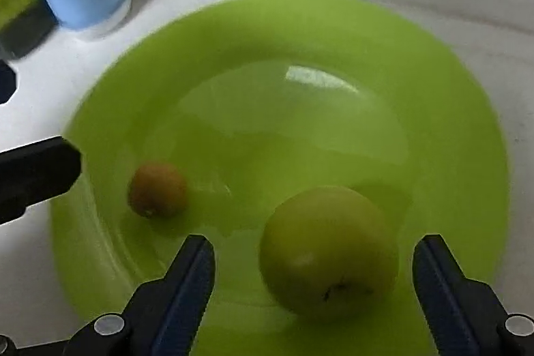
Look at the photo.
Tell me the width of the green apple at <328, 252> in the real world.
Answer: about 2 inches
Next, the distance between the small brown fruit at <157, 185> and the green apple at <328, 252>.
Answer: about 3 inches
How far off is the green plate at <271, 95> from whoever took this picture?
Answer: about 9 inches
